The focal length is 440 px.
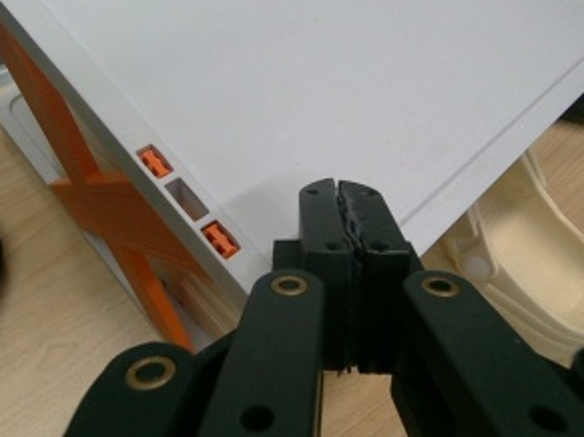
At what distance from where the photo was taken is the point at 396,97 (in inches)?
5.57

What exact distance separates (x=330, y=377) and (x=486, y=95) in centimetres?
18.6

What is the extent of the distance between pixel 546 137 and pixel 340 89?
368mm

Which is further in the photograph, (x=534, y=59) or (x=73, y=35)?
(x=534, y=59)

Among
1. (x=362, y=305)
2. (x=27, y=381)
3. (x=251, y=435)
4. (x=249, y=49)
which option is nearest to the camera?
(x=251, y=435)

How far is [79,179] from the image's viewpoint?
0.176 m

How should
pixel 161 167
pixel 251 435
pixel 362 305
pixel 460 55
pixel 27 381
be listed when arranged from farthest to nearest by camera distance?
pixel 27 381, pixel 460 55, pixel 161 167, pixel 362 305, pixel 251 435

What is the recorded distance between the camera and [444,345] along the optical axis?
0.199 feet

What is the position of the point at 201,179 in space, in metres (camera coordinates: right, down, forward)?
(-0.023, -0.010, 0.111)

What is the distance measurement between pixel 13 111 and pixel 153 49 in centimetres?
22.3

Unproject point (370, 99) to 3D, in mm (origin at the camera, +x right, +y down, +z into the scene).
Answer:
(25, -38, 138)

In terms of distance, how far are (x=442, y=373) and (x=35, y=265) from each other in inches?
10.26

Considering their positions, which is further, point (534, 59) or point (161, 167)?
point (534, 59)

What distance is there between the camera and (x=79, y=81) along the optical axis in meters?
0.112

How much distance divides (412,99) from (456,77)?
0.024m

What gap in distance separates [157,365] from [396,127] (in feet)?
0.338

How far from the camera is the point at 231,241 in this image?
103 millimetres

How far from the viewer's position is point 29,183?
0.914 feet

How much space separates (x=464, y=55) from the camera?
0.526ft

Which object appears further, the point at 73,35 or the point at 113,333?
the point at 113,333

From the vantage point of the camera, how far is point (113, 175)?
0.151m

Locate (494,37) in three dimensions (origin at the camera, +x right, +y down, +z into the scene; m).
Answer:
(0.081, -0.072, 0.171)

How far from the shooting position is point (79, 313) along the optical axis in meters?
0.249
